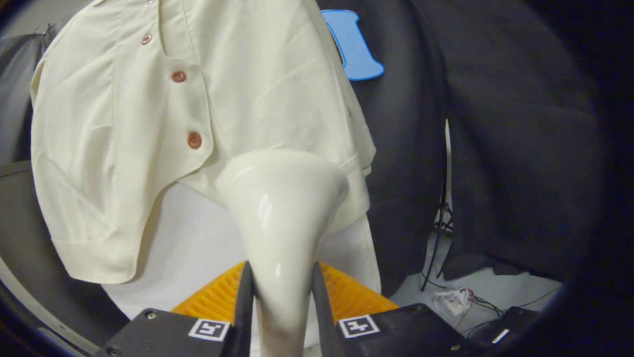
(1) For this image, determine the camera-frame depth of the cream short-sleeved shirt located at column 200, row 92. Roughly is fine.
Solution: ~17 centimeters
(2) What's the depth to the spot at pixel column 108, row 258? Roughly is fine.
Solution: ~13 centimeters
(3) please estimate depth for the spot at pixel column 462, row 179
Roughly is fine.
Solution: ~74 centimeters
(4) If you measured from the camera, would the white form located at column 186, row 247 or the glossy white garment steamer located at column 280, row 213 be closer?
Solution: the glossy white garment steamer
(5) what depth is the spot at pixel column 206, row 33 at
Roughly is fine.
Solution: ~16 centimeters
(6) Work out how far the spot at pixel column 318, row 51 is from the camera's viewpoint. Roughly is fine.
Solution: ~20 centimeters
